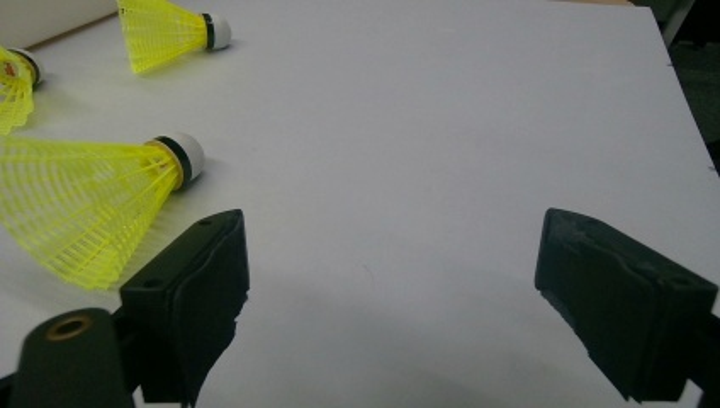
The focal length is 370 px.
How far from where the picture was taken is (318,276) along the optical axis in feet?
0.498

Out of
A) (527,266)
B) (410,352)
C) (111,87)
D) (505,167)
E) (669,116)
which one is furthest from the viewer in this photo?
(111,87)

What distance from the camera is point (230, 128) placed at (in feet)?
0.756

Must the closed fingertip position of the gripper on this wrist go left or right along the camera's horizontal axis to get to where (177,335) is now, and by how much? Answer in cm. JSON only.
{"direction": "left", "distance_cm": 4.0}

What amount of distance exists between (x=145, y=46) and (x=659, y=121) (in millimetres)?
359

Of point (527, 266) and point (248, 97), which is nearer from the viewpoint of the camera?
point (527, 266)

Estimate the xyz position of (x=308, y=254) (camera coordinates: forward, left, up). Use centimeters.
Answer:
(16.0, 2.2, -2.2)

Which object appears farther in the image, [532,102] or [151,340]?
[532,102]

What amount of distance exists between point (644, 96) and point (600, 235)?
228 millimetres

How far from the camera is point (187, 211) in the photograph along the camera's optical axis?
0.180 metres

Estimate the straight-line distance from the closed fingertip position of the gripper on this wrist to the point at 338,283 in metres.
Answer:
0.048

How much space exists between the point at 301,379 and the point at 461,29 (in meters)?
0.317

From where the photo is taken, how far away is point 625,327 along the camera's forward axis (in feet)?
0.223

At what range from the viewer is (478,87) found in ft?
0.843

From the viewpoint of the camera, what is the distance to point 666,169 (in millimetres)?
192

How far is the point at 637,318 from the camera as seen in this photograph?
0.065 meters

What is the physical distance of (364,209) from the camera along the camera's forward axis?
178mm

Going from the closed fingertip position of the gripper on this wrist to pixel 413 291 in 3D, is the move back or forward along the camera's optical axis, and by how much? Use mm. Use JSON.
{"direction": "forward", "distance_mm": 33}

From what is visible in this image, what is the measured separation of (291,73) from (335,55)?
4.5cm

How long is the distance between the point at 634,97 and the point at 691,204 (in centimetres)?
10.0

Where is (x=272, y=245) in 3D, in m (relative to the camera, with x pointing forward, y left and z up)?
(0.164, 0.038, -0.019)

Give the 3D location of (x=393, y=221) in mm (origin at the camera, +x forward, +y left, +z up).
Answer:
(172, -16, -8)

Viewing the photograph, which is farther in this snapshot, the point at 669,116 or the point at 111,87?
the point at 111,87

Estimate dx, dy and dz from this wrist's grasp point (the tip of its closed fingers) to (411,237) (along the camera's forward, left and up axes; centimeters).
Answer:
(5.3, -1.5, -0.8)

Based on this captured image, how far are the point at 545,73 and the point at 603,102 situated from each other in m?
0.047

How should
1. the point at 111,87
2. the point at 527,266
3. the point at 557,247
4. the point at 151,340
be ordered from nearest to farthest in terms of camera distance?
the point at 151,340 < the point at 557,247 < the point at 527,266 < the point at 111,87

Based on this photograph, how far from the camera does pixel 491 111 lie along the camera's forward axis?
0.235 metres
